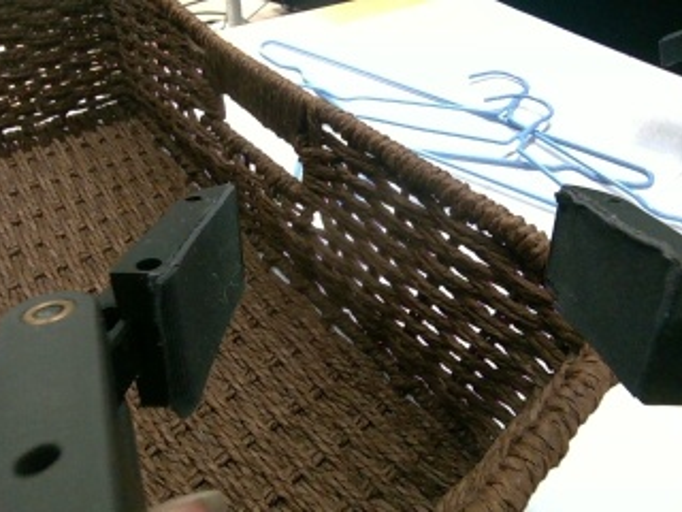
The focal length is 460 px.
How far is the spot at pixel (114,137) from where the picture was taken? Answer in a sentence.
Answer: Its depth is about 34.6 centimetres.
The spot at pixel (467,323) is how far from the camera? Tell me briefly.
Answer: About 17.2 centimetres from the camera.
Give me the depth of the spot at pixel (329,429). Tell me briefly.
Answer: Approximately 20.8 centimetres.
